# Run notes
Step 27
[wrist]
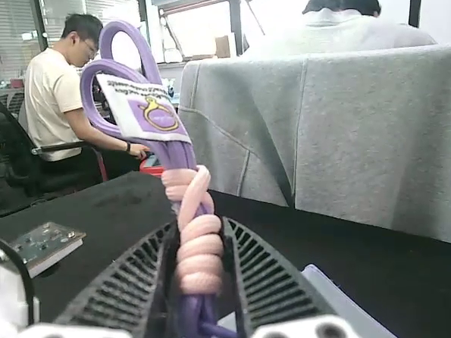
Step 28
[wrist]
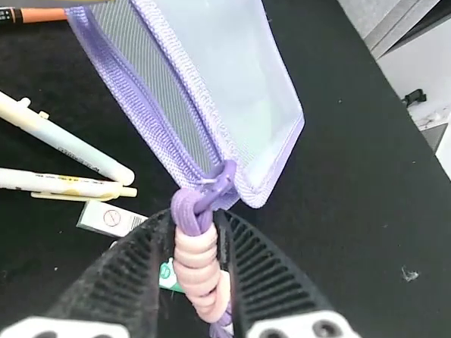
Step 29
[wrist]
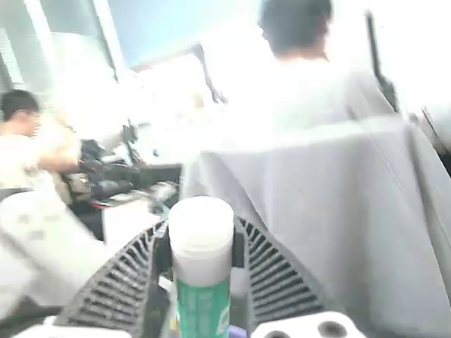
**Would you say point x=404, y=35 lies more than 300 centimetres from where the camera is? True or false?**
false

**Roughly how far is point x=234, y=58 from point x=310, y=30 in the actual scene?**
about 164.0 centimetres

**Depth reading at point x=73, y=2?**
about 279.0 centimetres

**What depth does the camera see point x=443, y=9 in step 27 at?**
about 170.9 centimetres

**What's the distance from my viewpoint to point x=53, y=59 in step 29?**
about 271.3 centimetres

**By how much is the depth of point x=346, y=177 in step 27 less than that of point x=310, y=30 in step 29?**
26.3 centimetres

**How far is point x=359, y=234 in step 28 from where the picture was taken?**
about 31.2 centimetres

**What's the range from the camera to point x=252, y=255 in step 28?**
about 10.6 centimetres

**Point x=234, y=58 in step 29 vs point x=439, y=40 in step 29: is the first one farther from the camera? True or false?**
true

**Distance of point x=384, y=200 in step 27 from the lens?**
about 47.3 centimetres

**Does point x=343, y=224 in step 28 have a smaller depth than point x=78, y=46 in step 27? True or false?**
true

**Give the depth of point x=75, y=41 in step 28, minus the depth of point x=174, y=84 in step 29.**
-240.6 centimetres

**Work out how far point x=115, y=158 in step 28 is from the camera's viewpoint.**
about 22.3 centimetres

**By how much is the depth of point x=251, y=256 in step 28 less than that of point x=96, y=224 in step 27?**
41.5 centimetres

